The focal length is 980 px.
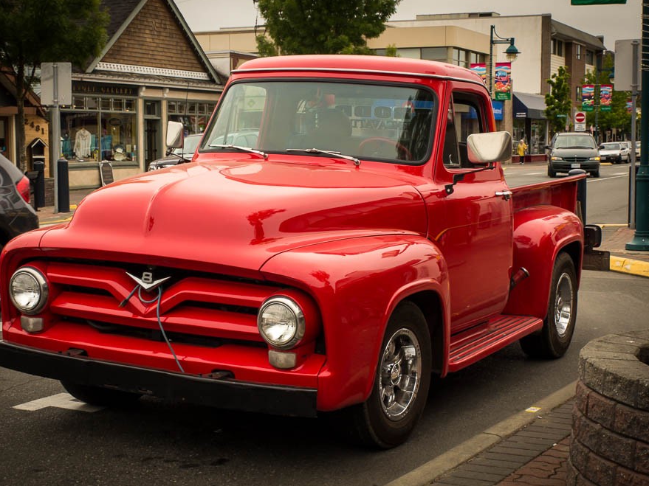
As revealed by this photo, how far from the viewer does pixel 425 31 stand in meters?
68.1

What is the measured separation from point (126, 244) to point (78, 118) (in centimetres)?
3096

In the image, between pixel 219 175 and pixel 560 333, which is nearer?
pixel 219 175

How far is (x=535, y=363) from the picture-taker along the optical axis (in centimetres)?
736

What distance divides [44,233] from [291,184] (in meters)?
1.27

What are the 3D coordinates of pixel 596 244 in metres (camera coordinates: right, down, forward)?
(2.35, 0.01, 8.52)

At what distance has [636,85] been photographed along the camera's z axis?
1506 cm

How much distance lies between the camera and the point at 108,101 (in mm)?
35531

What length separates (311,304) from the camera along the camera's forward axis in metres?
4.29

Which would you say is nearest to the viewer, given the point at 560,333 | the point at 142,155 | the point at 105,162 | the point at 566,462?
the point at 566,462

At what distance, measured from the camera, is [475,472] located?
15.0 feet

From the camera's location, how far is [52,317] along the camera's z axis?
16.0 ft

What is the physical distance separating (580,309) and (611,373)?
638cm

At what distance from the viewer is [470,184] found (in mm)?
6118

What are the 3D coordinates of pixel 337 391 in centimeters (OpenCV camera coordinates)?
(6, 65, 428)

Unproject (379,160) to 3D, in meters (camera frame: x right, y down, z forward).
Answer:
(0.31, -0.48, 5.67)

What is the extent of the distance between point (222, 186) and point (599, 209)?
791 inches

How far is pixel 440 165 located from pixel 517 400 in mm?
1609

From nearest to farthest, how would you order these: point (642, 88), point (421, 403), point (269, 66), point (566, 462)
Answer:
point (566, 462), point (421, 403), point (269, 66), point (642, 88)

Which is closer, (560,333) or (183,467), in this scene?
(183,467)

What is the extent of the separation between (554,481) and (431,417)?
1407mm

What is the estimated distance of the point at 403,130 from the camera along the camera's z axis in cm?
578
